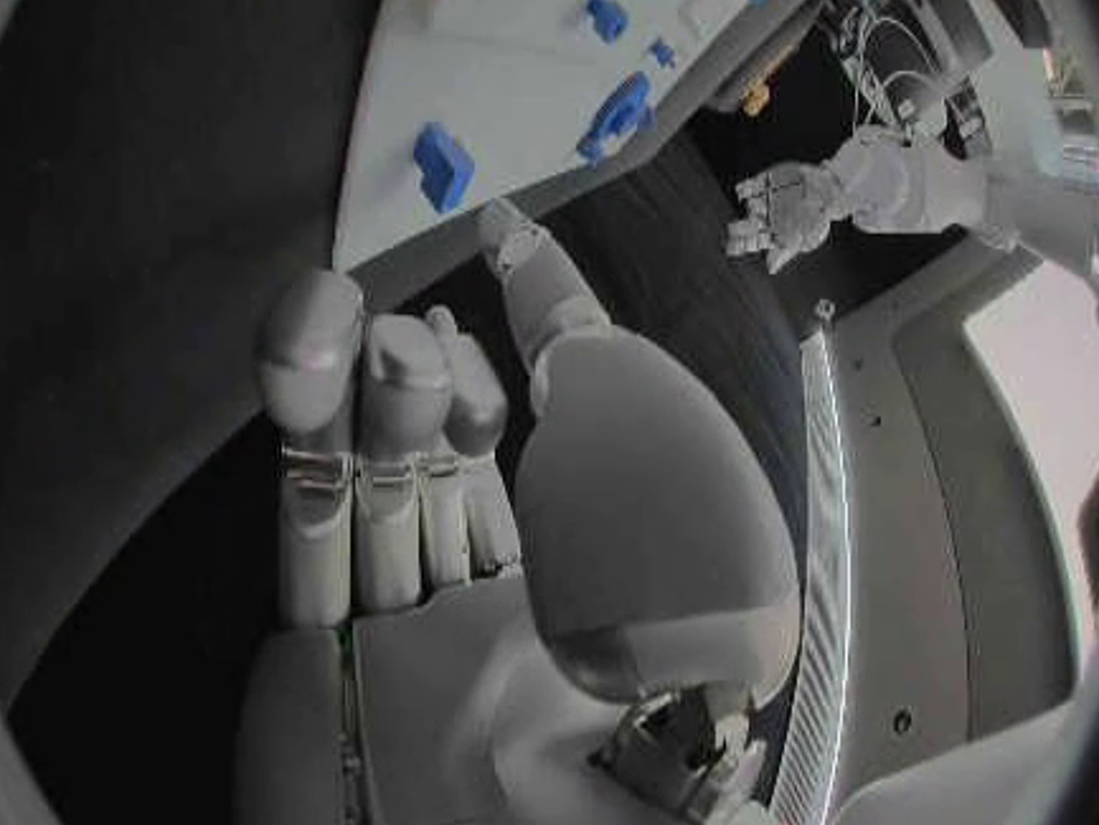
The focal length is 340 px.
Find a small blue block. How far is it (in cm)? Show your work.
Pixel: (445, 166)
Opposite edges: (421, 182), (464, 150)
Apparent size = sqrt((464 - 421)^2 + (182 - 150)^2) = 54 px
Real size ≈ 2.0 cm
Depth = focal length * real size / apparent size = 340 * 2.0 / 54 = 12.6 cm
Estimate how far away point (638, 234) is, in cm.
108.0
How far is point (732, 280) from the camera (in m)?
1.540
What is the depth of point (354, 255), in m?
0.154
